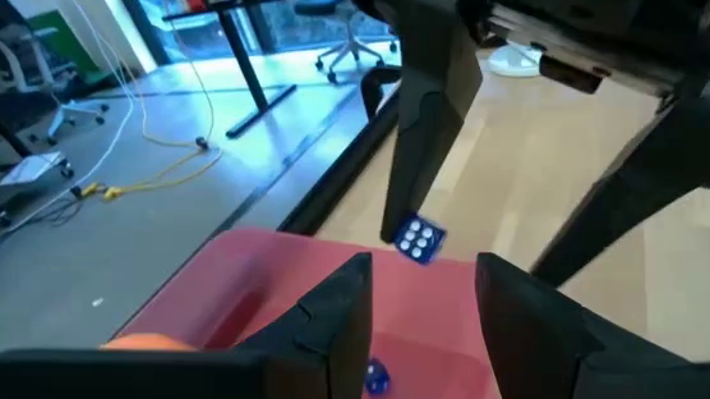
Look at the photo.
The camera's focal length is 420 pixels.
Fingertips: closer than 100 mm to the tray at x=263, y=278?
no

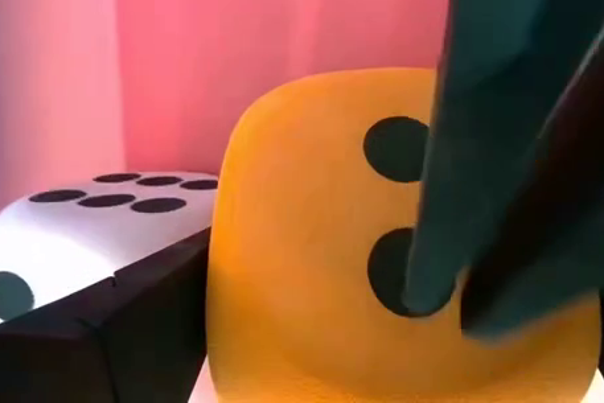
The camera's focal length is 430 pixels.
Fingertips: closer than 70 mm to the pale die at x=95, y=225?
no

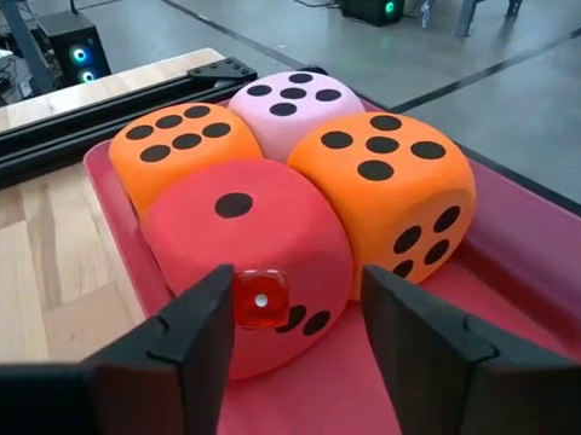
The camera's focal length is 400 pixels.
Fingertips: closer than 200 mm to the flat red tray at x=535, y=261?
yes

